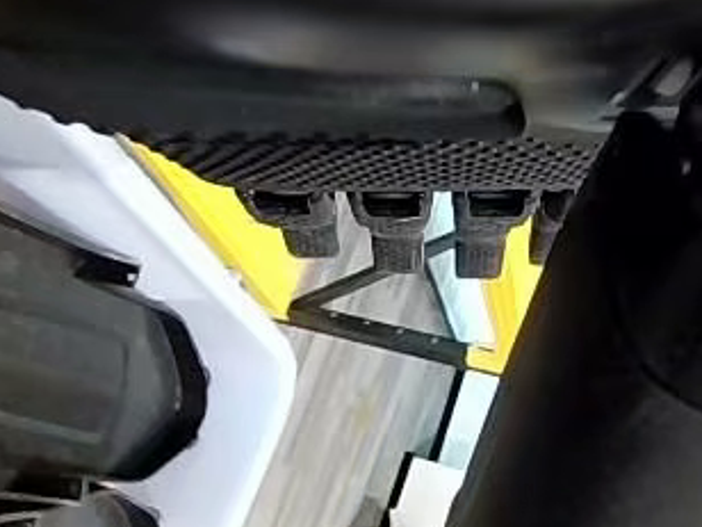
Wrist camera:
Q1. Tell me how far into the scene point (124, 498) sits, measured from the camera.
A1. about 49.1 cm

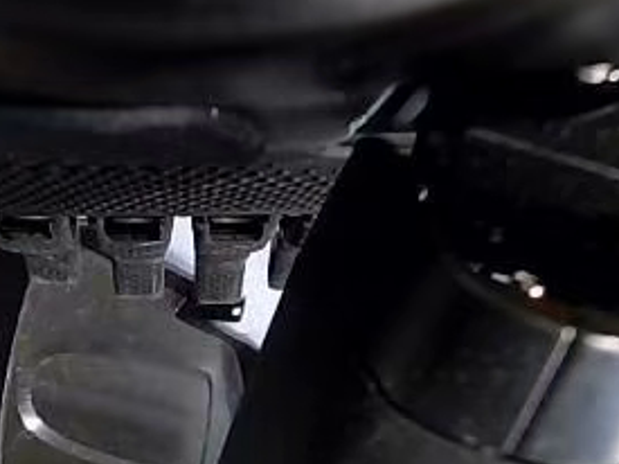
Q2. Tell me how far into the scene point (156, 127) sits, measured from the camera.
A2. about 6.4 cm

